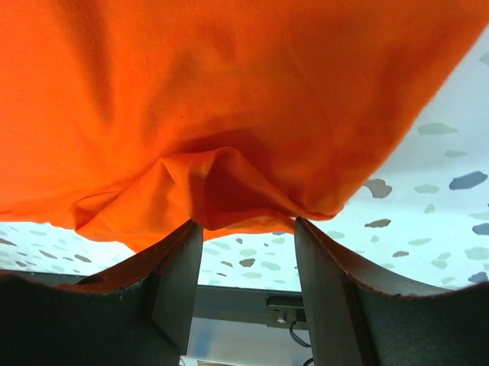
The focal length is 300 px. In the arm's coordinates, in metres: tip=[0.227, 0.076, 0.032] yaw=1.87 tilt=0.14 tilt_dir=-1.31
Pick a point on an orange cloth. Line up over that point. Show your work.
Orange cloth: at (240, 116)
Where the gripper would land: (249, 212)
Gap right in the picture ~ -0.007 m
Gap up in the picture ~ 0.046 m
Picture right, in the arm's axes = (cos(yaw), sin(yaw)) = (cos(1.87), sin(1.87)) = (-0.295, 0.956)
Picture up, in the arm's axes = (-sin(yaw), cos(yaw)) = (-0.956, -0.295)
Move = gap right * picture right + gap up * picture up = -0.007 * (-0.295, 0.956) + 0.046 * (-0.956, -0.295) = (-0.042, -0.020) m
Target = tip + move = (0.227, 0.076) + (-0.042, -0.020) = (0.185, 0.056) m
Length of the move = sqrt((-0.042)**2 + (-0.020)**2) = 0.047 m
Lined up to begin with (within 0.02 m)? 0.047 >= 0.02, so no
